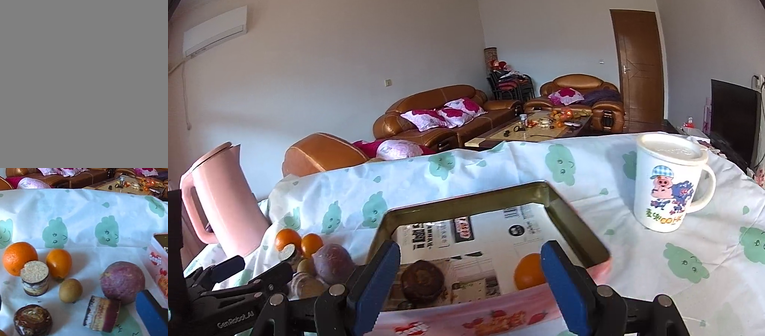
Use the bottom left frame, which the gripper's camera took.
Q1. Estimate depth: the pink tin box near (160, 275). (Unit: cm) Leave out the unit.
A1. 18.9

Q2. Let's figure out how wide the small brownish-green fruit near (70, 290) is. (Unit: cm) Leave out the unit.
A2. 2.7

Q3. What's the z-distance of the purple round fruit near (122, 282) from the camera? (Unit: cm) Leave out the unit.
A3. 15.4

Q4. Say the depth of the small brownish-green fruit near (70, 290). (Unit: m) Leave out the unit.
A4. 0.173

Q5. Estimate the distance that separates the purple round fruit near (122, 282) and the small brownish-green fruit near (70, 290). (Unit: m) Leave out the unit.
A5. 0.056

